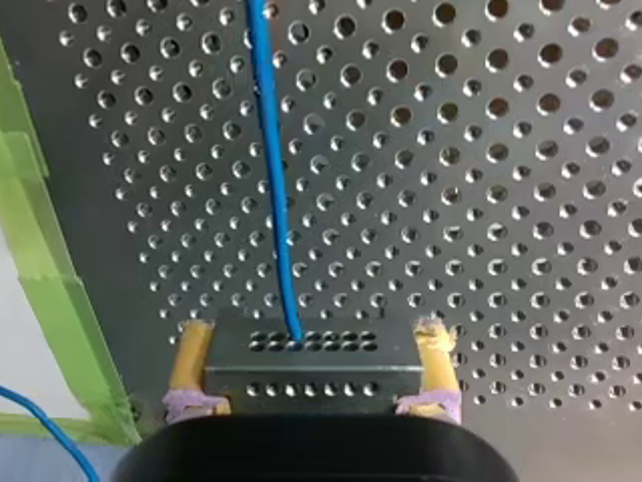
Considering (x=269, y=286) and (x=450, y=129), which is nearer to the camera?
(x=450, y=129)

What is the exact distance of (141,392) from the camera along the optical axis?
1.317 ft

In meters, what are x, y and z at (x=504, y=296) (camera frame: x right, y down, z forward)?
(0.093, 0.028, 0.307)

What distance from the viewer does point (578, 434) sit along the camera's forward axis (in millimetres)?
344

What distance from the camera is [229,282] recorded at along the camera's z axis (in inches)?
13.21

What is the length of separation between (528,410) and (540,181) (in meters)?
0.14

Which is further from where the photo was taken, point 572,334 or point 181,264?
point 181,264

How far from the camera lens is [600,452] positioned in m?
0.35

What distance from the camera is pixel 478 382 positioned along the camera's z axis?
338 millimetres

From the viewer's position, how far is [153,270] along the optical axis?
0.34 meters

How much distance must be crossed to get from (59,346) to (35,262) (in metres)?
0.07

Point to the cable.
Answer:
(275, 181)

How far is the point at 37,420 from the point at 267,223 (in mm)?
272

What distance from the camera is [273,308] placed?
34.0 centimetres

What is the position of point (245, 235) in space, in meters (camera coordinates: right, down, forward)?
(-0.040, -0.003, 0.318)

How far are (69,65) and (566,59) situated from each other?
0.726 ft

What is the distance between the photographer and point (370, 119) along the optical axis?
27.3 centimetres

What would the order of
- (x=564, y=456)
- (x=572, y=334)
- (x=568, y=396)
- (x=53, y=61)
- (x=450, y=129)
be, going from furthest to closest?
(x=564, y=456)
(x=568, y=396)
(x=572, y=334)
(x=53, y=61)
(x=450, y=129)

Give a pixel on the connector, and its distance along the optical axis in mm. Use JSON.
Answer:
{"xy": [311, 378], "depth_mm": 115}
